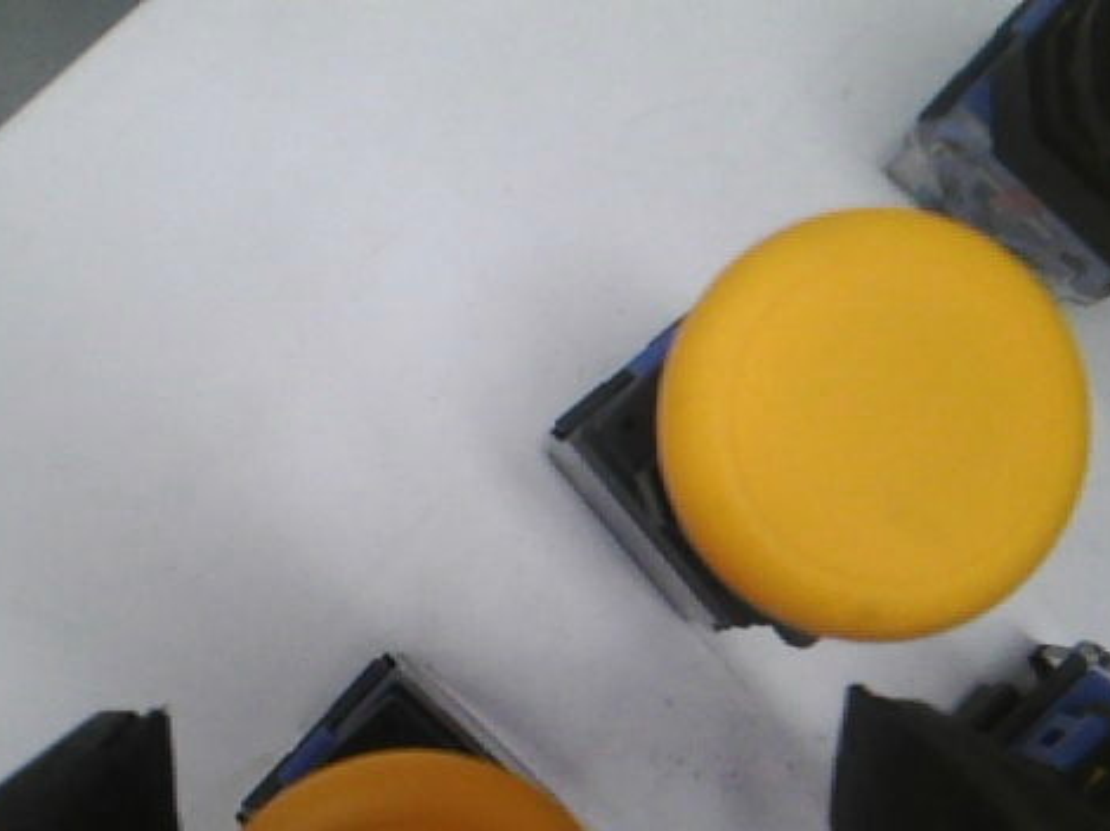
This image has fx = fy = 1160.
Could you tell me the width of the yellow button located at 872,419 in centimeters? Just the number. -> 4
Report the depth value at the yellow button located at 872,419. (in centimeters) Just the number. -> 10
